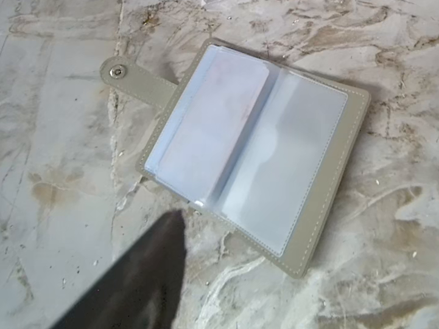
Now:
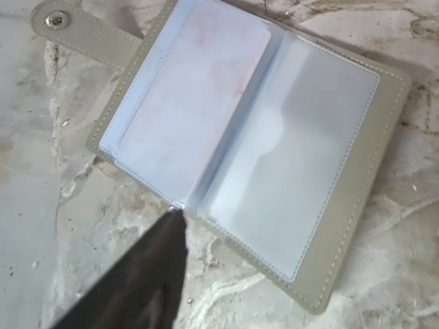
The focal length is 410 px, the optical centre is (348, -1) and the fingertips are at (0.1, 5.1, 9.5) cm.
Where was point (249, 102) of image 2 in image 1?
[253, 123]
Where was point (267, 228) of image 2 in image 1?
[264, 219]
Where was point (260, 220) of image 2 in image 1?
[260, 212]
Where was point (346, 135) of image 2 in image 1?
[322, 141]
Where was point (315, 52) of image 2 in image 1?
[301, 82]
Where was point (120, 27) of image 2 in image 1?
[162, 77]
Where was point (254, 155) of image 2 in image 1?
[256, 164]
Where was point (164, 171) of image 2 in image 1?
[190, 181]
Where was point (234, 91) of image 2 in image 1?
[241, 116]
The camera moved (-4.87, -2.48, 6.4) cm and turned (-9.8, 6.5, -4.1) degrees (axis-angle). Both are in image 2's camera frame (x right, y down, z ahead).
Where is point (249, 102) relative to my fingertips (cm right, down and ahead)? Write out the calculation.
In image 1: (253, 123)
Lens distortion: small
Without the rotation = (253, 123) rotated by (9.8, -6.5, 4.1) degrees = (200, 44)
Shift in y = 44 − 102 = -58 px
Pixels from centre = 44 − (-1) = 45 px
Depth = (focal length × move down − pixels from centre × move ahead) ÷ shift = (410 × (-2.48) − 45 × 6.4) ÷ (-58) = (-1016.8 − 288) ÷ (-58) = -1304.8 ÷ (-58) = 22.5 cm
Right of the camera ≈ -5.4 cm
Down from the camera ≈ 5.3 cm
Offset = (right, down, depth) − fingertips = (-5.4, 5.3, 22.5) − (0.1, 5.1, 9.5) = (-5.5, 0.2, 13.0) cm
Between the fingers? no
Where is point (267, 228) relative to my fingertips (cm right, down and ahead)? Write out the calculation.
In image 1: (264, 219)
Lens distortion: small
Without the rotation = (264, 219) rotated by (9.8, -6.5, 4.1) degrees = (209, 133)
Shift in y = 133 − 228 = -95 px
Pixels from centre = 133 − (-1) = 134 px
Depth = (focal length × move down − pixels from centre × move ahead) ÷ shift = (410 × (-2.48) − 134 × 6.4) ÷ (-95) = (-1016.8 − 857.6) ÷ (-95) = -1874.4 ÷ (-95) = 19.7 cm
Right of the camera ≈ -3.9 cm
Down from the camera ≈ 10.2 cm
Offset = (right, down, depth) − fingertips = (-3.9, 10.2, 19.7) − (0.1, 5.1, 9.5) = (-4.0, 5.1, 10.2) cm
Between the fingers? no
